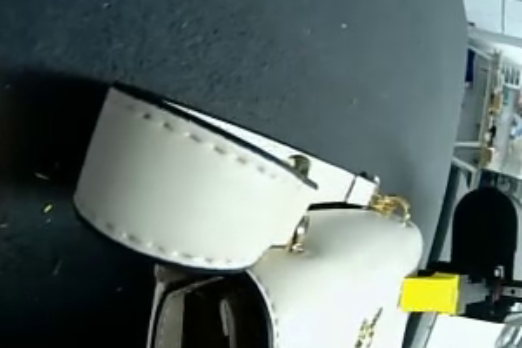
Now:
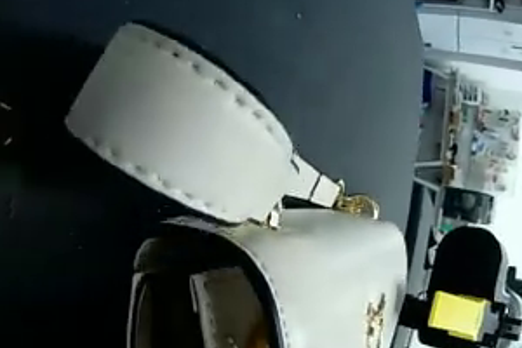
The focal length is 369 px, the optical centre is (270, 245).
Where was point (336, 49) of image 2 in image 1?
[379, 49]
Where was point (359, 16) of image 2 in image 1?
[404, 12]
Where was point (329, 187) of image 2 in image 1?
[365, 186]
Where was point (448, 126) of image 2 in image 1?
[488, 107]
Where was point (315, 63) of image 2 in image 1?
[357, 67]
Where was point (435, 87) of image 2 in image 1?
[478, 68]
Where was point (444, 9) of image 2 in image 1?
out of view
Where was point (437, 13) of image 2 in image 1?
out of view
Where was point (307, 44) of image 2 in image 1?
[349, 49]
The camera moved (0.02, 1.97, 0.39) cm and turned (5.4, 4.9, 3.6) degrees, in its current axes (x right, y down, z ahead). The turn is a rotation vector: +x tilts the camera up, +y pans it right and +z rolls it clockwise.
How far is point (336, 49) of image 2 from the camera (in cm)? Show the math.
Match in image 1: (379, 49)
Lens distortion: too large to triangulate
Depth by eye ~ 20.6 cm
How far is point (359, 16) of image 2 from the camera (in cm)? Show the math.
Match in image 1: (404, 12)
Lens distortion: too large to triangulate
Depth by eye ~ 23.5 cm
